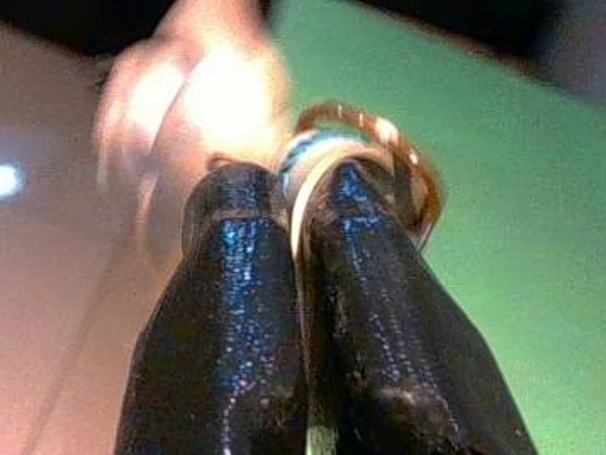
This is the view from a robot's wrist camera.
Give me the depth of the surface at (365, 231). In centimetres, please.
7.7 centimetres.
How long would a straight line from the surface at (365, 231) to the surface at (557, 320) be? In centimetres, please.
40.8 centimetres.
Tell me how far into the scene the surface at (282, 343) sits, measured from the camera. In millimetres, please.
64 millimetres.
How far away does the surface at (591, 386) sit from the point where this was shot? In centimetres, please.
41.9 centimetres.
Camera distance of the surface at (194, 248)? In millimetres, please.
76 millimetres.
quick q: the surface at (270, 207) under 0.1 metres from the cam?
Yes.
